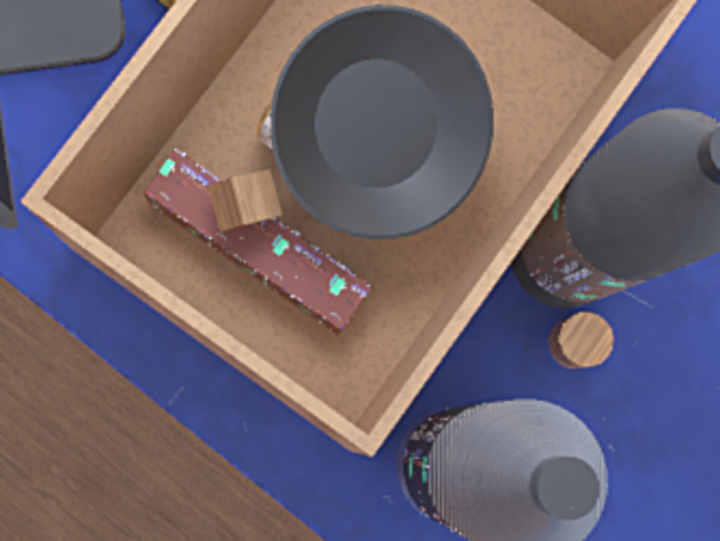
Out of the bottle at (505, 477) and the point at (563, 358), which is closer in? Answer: The bottle at (505, 477) is closest.
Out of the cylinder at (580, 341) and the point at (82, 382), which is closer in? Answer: The cylinder at (580, 341) is closest.
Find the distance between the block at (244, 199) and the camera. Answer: About 738 mm from the camera.
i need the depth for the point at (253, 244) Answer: It's 778 mm away.
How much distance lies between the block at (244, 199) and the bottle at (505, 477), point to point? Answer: About 293 mm apart.
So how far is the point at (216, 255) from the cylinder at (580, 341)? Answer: Around 281 mm, point to point.
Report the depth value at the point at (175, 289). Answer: Maybe 809 mm.
